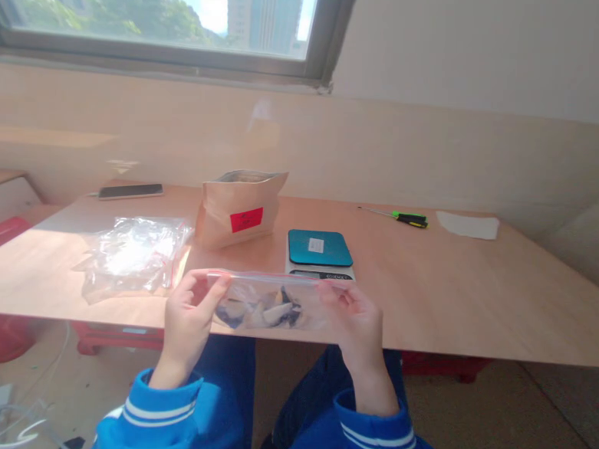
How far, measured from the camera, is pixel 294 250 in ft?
1.705

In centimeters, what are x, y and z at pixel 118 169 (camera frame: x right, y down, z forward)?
(-61.2, -24.8, 74.5)

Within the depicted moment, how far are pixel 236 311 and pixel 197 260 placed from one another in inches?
9.62

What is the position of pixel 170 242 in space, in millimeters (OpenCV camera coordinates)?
(-263, 49, 477)

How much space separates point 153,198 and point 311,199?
0.470m

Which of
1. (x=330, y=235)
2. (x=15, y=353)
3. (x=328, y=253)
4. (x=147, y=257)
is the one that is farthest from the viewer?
(x=15, y=353)

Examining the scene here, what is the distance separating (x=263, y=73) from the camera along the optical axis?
513 millimetres

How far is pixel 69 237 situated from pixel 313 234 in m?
0.540

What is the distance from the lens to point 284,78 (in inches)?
20.56

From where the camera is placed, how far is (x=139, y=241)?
45.0 cm

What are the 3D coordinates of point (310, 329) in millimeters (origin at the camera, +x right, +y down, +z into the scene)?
(12, 175, 330)

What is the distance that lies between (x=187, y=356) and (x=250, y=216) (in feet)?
0.954

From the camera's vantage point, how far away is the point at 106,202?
0.593m

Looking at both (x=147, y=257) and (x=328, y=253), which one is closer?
(x=147, y=257)

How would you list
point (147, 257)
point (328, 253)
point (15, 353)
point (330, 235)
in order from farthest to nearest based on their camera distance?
point (15, 353) → point (330, 235) → point (328, 253) → point (147, 257)

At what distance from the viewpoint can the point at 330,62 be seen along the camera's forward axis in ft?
1.653

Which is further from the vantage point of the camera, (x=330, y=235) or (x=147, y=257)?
(x=330, y=235)

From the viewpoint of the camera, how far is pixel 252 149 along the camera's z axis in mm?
794

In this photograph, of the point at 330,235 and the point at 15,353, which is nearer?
the point at 330,235

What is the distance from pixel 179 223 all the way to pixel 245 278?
32.1 cm

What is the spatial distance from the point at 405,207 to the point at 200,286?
0.710 m

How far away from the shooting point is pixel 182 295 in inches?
10.24

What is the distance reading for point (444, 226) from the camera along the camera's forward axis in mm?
742
